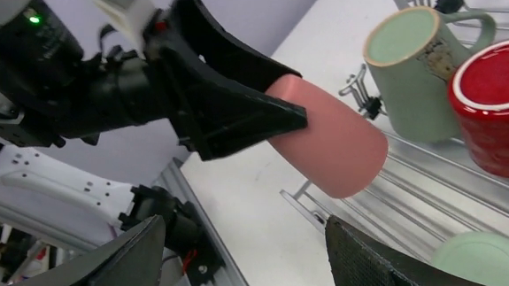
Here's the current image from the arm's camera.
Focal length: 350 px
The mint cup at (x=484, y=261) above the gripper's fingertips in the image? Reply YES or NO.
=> NO.
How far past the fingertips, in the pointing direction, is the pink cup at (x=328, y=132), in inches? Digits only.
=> 4
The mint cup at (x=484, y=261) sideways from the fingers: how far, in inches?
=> right: 5
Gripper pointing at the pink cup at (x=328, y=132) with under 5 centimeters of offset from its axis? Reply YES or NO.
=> NO.
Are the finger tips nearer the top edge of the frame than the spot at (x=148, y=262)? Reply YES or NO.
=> YES.
